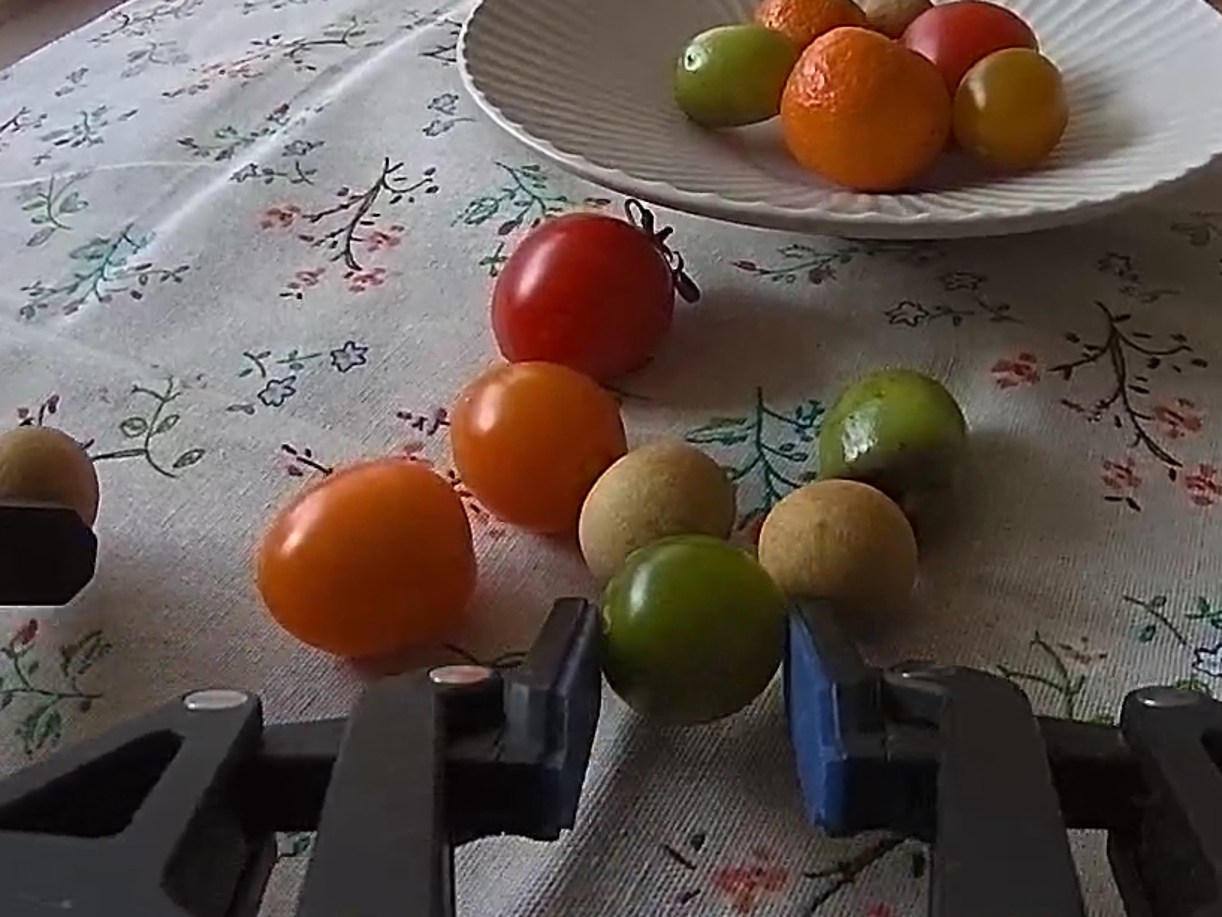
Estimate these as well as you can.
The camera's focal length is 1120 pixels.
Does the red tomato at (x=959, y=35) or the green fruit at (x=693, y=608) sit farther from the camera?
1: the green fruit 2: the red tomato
2

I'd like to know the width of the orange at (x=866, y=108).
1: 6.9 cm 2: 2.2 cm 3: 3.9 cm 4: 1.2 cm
3

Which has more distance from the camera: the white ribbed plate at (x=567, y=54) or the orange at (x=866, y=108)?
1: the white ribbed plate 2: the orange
1

